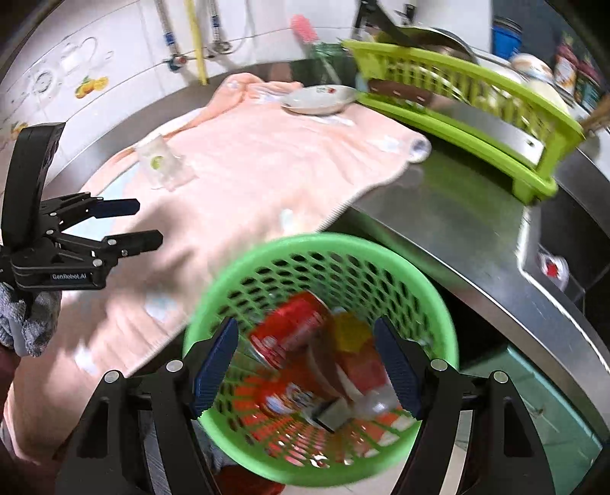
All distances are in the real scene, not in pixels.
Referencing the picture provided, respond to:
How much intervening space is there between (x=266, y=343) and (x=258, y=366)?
0.129 ft

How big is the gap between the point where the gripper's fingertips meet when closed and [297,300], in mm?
180

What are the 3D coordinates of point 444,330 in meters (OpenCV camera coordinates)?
(0.138, 0.070, 0.193)

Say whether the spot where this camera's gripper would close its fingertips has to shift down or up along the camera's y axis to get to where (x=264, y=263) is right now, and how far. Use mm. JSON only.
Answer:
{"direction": "up", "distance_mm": 32}

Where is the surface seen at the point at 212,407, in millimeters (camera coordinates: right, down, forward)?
(-87, 142, 179)

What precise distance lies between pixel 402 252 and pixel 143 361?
324mm

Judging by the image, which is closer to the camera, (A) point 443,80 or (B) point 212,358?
(B) point 212,358

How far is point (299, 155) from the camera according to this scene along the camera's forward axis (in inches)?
12.49

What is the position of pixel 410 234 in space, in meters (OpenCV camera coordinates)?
(0.114, -0.026, 0.231)

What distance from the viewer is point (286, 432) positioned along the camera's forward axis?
238mm

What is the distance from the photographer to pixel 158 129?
45.4 centimetres

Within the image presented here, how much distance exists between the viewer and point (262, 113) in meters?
0.465

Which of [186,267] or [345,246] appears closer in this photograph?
[186,267]

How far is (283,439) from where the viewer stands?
0.212 m

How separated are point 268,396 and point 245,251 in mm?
188

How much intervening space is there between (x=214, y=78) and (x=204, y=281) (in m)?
0.625

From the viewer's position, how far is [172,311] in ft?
0.739

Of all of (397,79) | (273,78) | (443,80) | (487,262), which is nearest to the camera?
(487,262)

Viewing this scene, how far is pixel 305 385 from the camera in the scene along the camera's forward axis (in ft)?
0.824

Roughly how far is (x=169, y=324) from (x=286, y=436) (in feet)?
0.629

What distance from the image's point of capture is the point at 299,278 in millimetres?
319

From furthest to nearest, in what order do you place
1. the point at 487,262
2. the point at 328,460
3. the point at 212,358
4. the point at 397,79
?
the point at 397,79, the point at 487,262, the point at 328,460, the point at 212,358

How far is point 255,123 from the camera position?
43.3 centimetres

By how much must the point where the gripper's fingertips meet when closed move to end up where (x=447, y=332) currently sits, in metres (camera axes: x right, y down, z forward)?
(0.139, 0.036, 0.061)

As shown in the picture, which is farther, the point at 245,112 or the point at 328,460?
the point at 245,112

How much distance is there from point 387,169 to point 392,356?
25.9 cm

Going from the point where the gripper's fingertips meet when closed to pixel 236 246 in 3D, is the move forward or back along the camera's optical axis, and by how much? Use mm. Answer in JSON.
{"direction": "forward", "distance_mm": 128}
